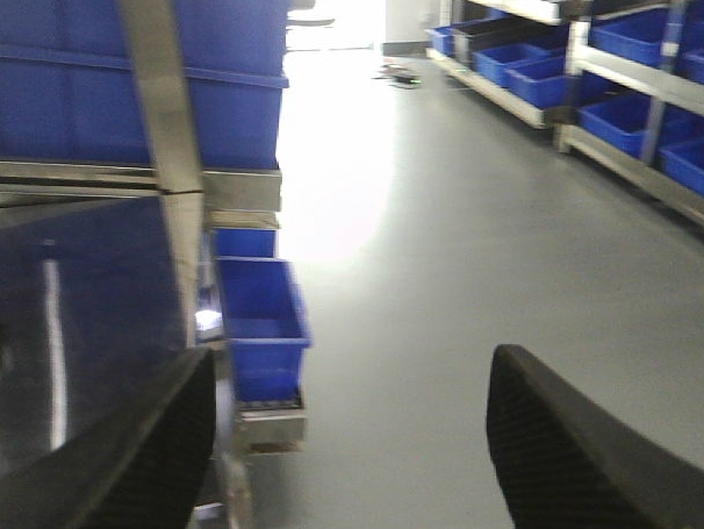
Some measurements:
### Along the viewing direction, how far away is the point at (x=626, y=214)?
260.7 centimetres.

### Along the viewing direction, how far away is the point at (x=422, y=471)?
142.3 centimetres.

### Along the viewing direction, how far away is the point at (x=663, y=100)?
244.2 centimetres.

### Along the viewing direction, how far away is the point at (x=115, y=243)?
73.0 centimetres.

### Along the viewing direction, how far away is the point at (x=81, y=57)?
80.7 centimetres.

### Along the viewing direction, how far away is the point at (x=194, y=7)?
80.3 centimetres.

